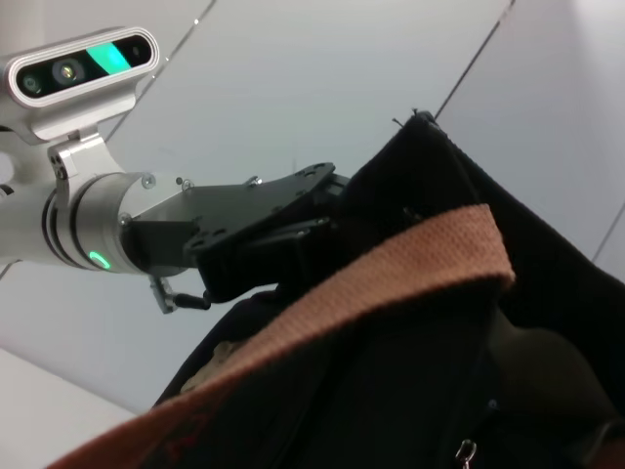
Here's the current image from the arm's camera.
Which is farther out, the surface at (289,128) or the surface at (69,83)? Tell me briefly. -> The farther one is the surface at (289,128).
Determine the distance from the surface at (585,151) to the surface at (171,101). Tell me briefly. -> 21.2 inches
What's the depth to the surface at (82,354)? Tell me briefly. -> The depth is 31.6 inches.
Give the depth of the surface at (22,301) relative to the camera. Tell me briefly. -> I'd say 29.6 inches.
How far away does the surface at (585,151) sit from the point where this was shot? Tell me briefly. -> About 29.7 inches from the camera.
